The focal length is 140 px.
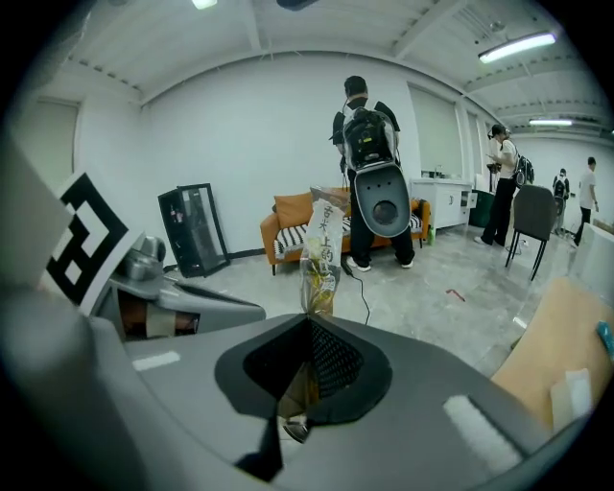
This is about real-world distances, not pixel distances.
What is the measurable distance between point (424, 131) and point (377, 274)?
2.427m

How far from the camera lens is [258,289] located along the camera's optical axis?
3.893 ft

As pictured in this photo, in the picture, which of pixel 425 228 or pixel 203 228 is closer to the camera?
pixel 425 228

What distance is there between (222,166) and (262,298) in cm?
157.3

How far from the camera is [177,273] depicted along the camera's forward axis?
1584 millimetres

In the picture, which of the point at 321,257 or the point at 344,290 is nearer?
the point at 321,257

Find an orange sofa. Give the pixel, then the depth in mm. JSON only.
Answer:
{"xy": [291, 213], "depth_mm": 1503}

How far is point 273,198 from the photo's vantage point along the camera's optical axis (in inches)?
66.43

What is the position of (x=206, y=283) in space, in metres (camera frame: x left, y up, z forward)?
(1.109, -0.428, 1.343)

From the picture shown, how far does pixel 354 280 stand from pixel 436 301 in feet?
2.038

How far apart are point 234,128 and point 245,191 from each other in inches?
31.25

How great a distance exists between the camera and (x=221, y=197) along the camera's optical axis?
158.7 centimetres

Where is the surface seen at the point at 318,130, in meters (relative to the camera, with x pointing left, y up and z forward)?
(-0.110, 1.339, 1.462)

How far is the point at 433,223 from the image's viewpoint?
5.016ft

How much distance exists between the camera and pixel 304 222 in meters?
1.523

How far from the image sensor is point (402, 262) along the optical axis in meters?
1.159

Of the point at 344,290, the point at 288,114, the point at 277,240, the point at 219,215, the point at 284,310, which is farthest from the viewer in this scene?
the point at 219,215

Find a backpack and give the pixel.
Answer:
(369, 134)

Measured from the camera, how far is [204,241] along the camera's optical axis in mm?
1467
